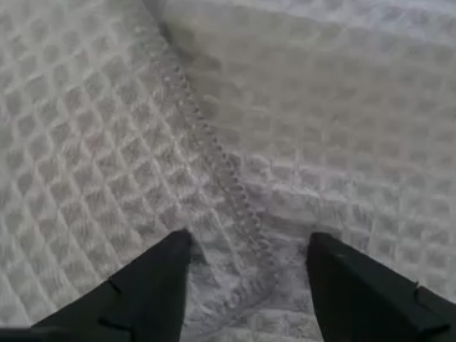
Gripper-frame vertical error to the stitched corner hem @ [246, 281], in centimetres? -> down 0.6 centimetres
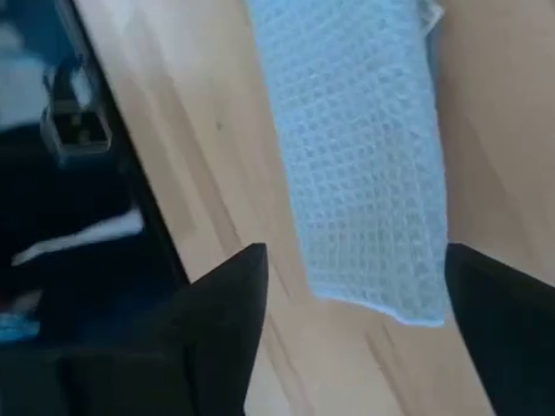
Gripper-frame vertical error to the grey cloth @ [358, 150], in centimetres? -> up 1.1 centimetres
